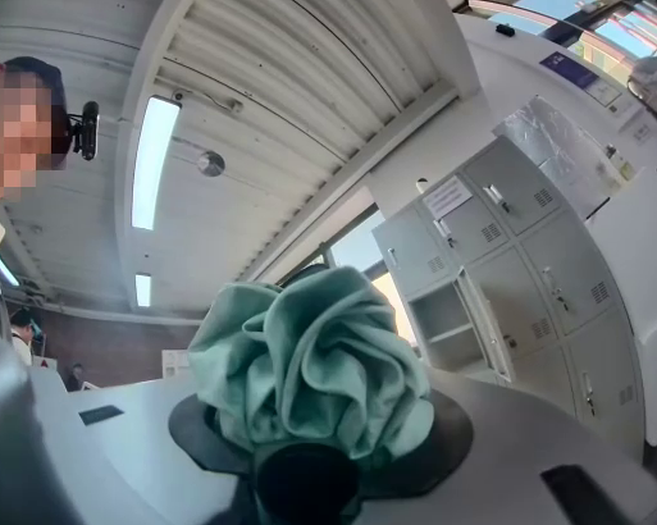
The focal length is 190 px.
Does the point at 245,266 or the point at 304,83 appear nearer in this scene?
the point at 304,83

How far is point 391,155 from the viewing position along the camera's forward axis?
5.487ft

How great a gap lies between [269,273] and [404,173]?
7.388 feet

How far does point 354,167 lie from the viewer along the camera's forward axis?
1.804 m

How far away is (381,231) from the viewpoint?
1128 mm

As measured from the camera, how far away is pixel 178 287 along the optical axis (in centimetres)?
299.9

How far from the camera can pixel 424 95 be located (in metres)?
1.324

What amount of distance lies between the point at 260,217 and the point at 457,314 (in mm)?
2183

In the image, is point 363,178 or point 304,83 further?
point 363,178

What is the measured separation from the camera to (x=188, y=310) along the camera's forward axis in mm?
3765

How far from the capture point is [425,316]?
3.277 feet

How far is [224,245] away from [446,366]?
8.988ft

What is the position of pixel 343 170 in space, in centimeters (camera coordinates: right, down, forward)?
(16.1, -95.7, 190.2)

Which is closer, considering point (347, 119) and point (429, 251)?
point (429, 251)

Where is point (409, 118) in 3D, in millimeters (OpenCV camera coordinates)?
(725, -1290, 1420)

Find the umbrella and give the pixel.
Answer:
[302,361]

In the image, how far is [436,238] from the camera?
890 mm

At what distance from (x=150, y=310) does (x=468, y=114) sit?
225.73 inches
